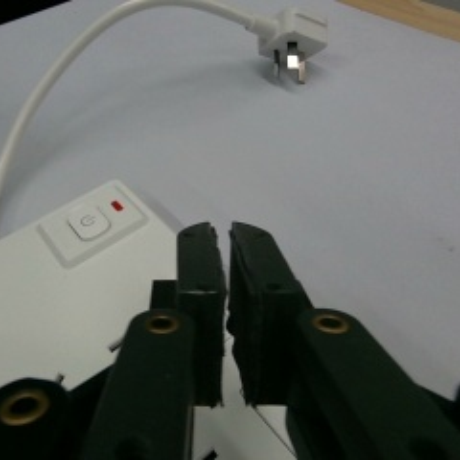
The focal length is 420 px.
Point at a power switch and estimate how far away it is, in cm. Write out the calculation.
Location: (89, 223)
Edges: (75, 229), (101, 212)
Size in pixels = sqrt((101 - 75)^2 + (229 - 212)^2) = 31 px
Real size: about 1.2 cm
Depth = focal length * real size / size in pixels = 420 * 1.2 / 31 = 16.3 cm
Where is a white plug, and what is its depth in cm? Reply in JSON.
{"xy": [292, 33], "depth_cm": 24.9}
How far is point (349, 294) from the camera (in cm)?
16.7
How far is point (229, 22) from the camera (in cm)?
33.4
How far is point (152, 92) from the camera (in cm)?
27.4
